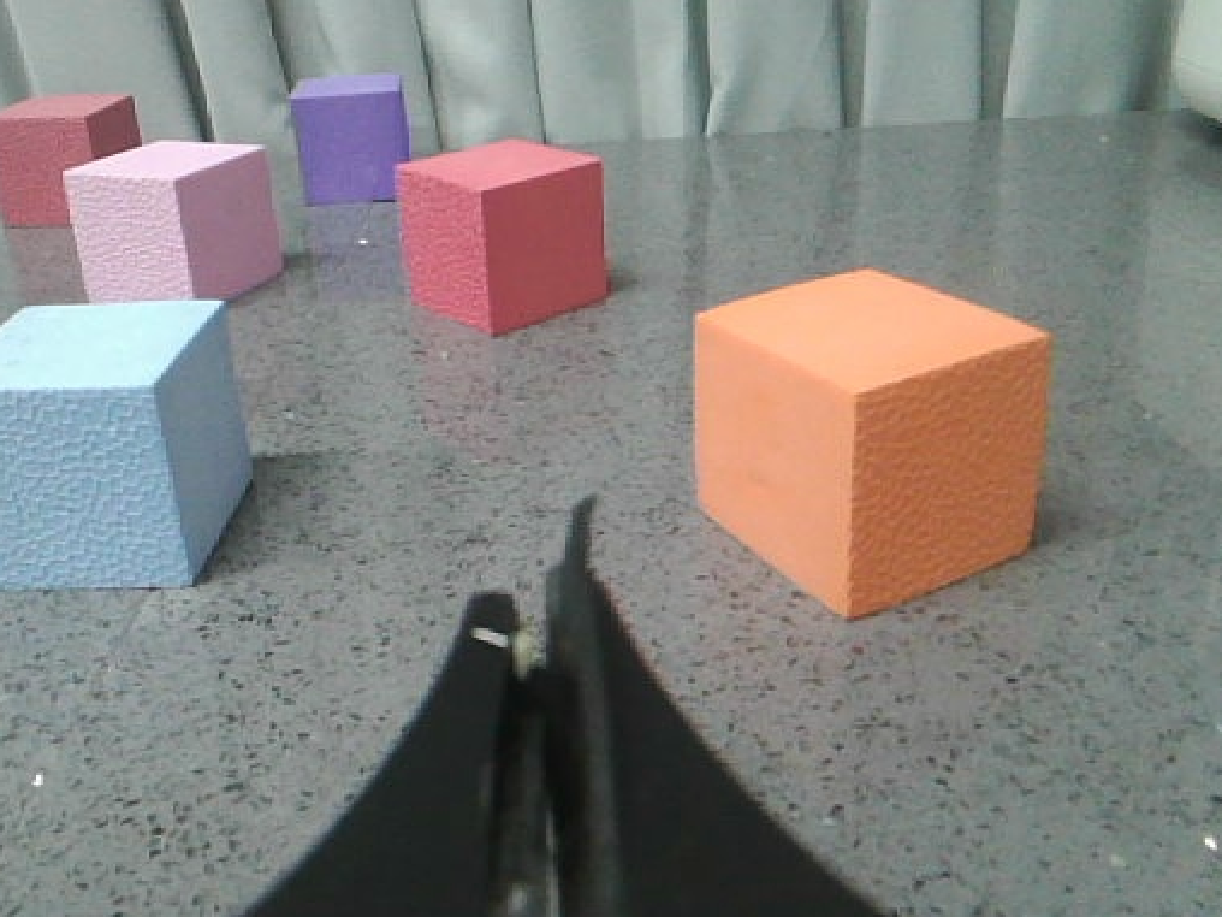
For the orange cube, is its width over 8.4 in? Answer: No
